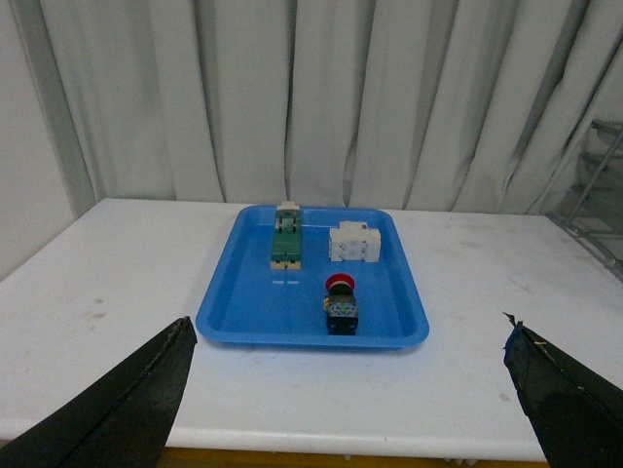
Moving straight along its axis, the tool tip reaches the level of the blue tray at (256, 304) after thirty-two centimetres.
The lateral correction needed for the blue tray is to the left.
